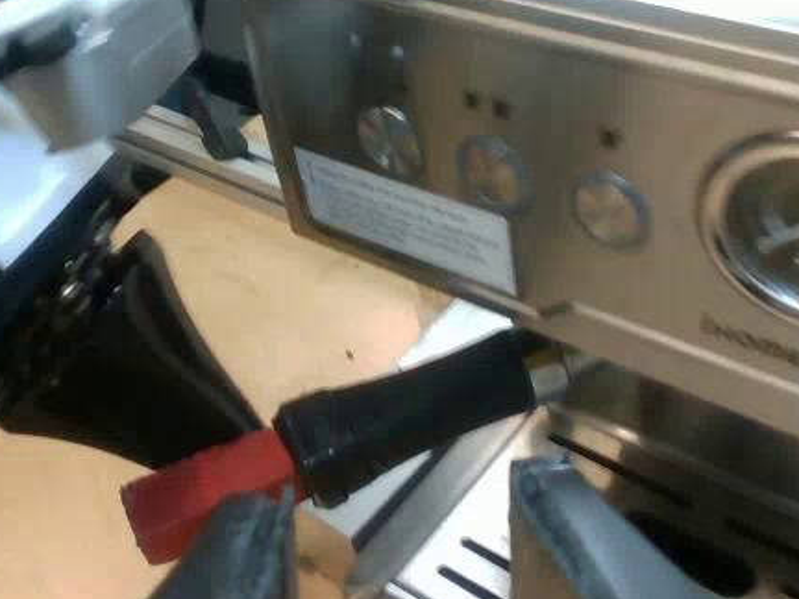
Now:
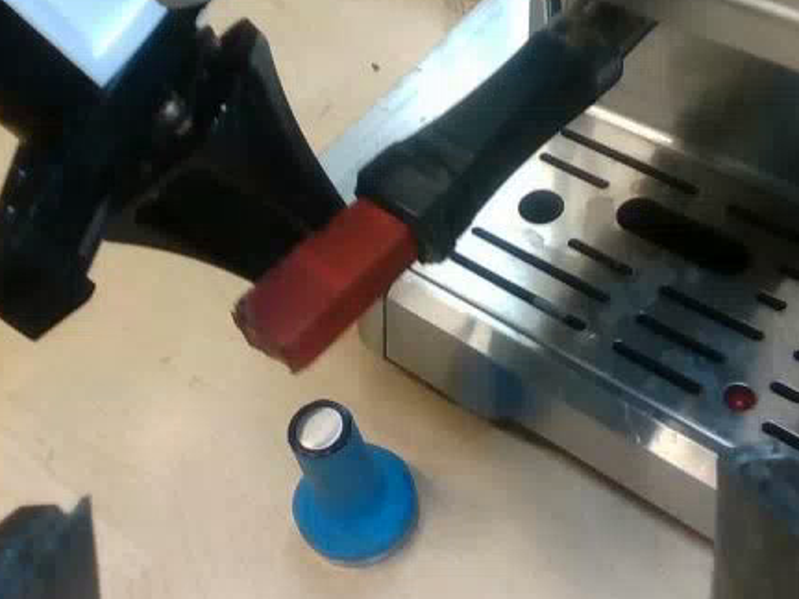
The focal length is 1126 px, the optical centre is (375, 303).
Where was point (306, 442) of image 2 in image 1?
out of view
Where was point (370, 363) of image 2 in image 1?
out of view
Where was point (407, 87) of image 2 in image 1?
hidden
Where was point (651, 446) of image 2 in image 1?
out of view
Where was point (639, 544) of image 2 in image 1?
out of view
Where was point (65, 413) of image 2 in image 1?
out of view
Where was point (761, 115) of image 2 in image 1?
[751, 432]
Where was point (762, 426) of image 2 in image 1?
out of view
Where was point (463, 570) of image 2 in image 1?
out of view
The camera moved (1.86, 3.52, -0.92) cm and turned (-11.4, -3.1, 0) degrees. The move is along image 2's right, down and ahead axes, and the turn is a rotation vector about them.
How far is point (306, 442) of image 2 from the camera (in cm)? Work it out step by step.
In image 1: out of view, so can't triangulate
Depth by eye ≈ 41.0 cm
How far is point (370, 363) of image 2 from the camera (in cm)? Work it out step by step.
In image 1: out of view, so can't triangulate
Depth by eye ≈ 51.0 cm
